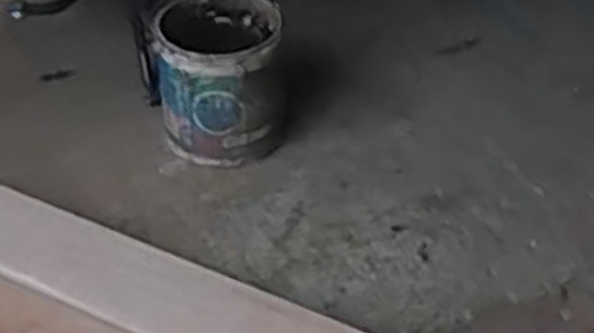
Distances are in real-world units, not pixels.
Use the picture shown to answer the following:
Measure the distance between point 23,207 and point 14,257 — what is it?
69mm

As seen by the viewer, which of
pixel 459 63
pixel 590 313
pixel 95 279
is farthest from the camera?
pixel 459 63

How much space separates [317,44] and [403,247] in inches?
12.94

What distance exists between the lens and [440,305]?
1.14 meters

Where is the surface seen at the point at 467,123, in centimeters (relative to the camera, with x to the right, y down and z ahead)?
(25.9, -6.5, 139.6)

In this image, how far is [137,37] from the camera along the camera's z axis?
55.76 inches

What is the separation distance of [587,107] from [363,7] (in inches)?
15.56

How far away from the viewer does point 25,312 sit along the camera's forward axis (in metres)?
1.04

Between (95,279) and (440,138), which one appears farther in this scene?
(440,138)

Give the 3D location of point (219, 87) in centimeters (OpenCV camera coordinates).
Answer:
(-10.4, -10.5, 123.4)

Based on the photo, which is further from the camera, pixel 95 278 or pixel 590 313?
pixel 590 313

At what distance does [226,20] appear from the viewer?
4.449ft

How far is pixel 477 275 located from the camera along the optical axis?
1171 mm

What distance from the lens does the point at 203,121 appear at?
4.132 feet

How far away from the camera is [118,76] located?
4.778 ft

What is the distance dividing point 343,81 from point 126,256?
45.1cm

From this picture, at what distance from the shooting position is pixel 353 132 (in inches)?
53.09

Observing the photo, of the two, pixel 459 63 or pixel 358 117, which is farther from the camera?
pixel 459 63

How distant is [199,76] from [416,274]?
38.3 centimetres

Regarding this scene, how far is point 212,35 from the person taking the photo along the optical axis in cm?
137.7

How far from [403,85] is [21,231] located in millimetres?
623

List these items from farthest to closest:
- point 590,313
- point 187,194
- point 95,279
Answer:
point 187,194 > point 590,313 > point 95,279

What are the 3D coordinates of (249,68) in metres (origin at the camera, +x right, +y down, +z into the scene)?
(-0.064, -0.130, 1.222)
